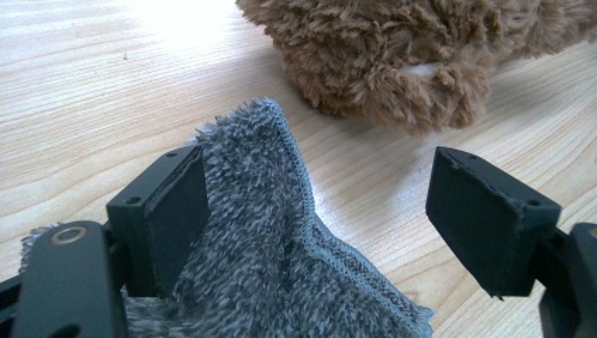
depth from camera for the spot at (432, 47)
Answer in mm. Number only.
131
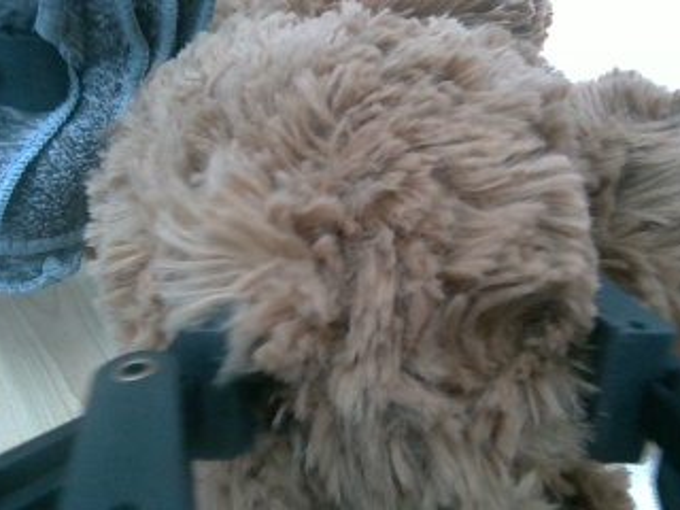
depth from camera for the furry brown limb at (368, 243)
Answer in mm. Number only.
72
